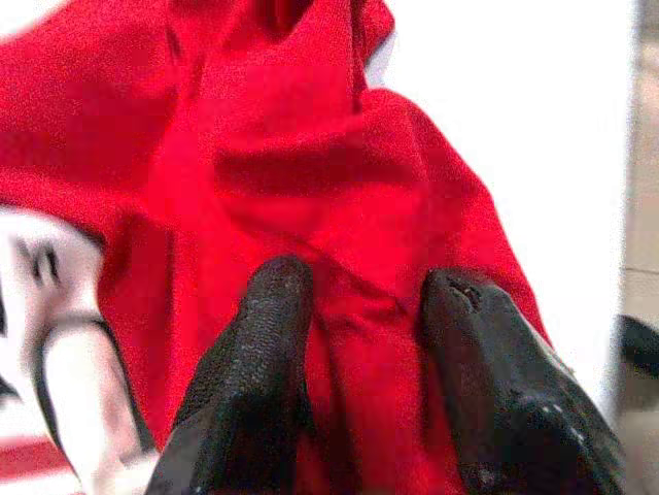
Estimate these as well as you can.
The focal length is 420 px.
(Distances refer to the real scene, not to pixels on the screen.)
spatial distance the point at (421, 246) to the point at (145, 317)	2.9 inches
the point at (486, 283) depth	3.2 inches
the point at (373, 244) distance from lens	3.8 inches
